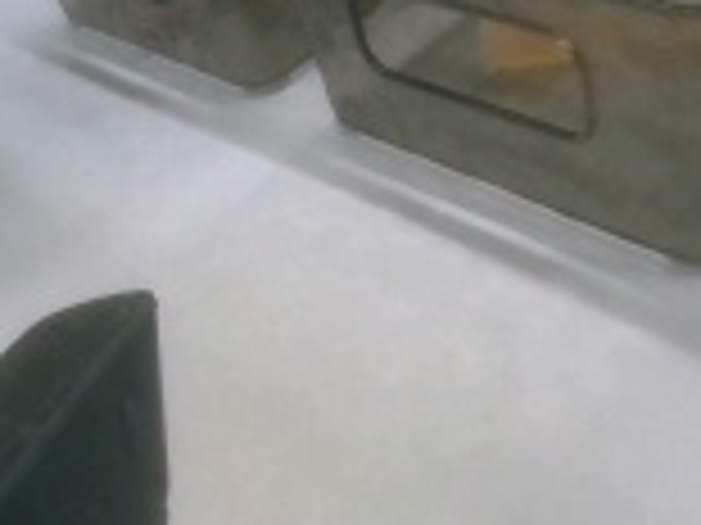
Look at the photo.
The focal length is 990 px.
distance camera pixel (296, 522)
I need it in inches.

8.9 inches

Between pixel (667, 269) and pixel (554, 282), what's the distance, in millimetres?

29 millimetres

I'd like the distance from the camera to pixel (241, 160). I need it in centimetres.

34.0 centimetres

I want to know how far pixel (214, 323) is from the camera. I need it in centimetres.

28.4 centimetres

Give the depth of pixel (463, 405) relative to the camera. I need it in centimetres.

23.7 centimetres

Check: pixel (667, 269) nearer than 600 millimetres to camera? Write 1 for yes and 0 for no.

1

